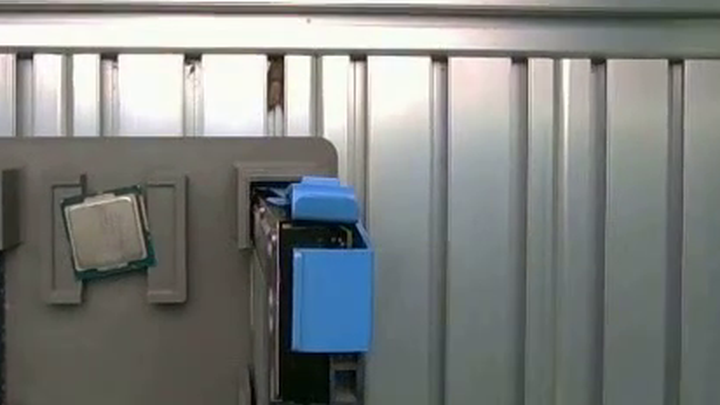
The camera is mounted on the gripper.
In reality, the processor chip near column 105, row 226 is 3.6 cm wide.
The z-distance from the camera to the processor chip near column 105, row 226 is 31.0 cm.
